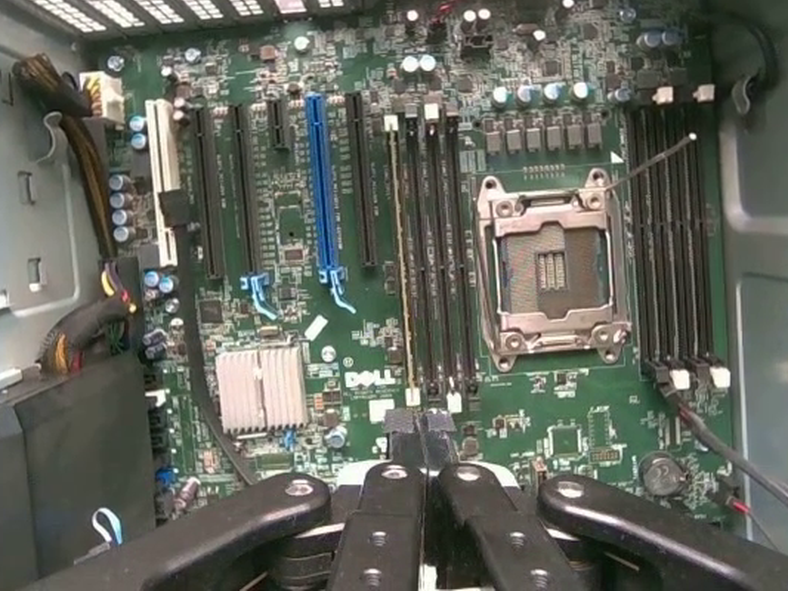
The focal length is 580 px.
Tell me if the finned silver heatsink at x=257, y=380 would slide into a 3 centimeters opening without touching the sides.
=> No
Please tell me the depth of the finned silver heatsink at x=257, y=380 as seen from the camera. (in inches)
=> Around 12.2 inches
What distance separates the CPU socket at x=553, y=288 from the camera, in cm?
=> Around 30.7 centimeters
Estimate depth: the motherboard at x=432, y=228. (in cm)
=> Around 30.9 centimeters
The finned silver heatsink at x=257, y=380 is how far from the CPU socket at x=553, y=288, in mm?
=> Around 164 millimeters
